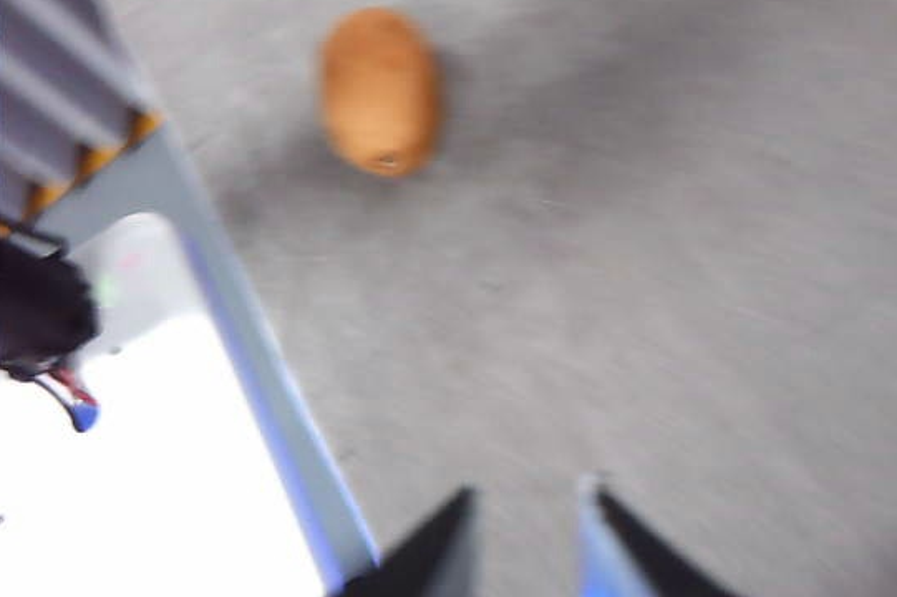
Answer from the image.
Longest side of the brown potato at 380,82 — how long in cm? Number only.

8.1

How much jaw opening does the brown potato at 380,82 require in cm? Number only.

5.5

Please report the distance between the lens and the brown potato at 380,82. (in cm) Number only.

34.9

